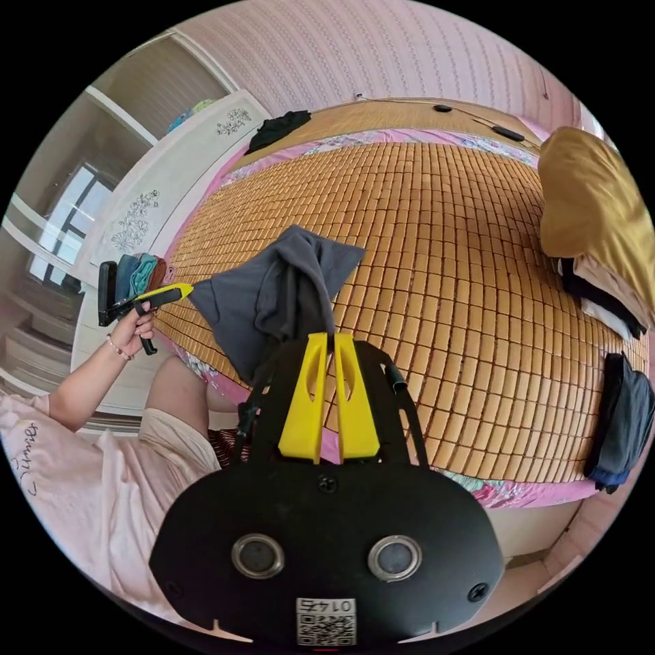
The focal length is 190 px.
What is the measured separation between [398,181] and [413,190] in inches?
2.04

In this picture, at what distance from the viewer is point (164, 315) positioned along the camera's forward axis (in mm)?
570

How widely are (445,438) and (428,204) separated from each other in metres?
0.41

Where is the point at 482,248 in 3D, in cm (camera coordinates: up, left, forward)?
(14.3, -26.2, 24.3)

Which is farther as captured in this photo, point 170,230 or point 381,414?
point 170,230

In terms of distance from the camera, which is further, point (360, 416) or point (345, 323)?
point (345, 323)

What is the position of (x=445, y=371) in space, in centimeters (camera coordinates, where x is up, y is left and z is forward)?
(-5.1, -15.6, 22.3)

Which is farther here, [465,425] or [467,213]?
[467,213]

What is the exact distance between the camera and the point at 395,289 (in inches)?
11.00

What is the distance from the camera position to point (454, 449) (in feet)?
0.63

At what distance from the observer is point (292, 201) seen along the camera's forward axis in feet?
1.49

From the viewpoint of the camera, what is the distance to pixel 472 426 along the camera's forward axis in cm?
18.9

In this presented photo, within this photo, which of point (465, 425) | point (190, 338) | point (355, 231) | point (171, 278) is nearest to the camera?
point (465, 425)

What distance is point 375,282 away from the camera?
29.5 cm

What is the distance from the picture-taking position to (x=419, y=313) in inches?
10.08

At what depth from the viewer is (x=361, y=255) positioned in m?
0.31

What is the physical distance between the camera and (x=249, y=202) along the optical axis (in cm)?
55.1

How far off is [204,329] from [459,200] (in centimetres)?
65.7

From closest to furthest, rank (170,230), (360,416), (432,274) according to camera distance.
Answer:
(360,416) → (432,274) → (170,230)

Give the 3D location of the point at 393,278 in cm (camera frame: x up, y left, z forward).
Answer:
(8.6, -10.3, 28.4)

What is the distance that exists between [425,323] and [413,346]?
0.04 m

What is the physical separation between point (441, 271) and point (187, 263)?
32.38 inches

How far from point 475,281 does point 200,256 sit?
79.0cm
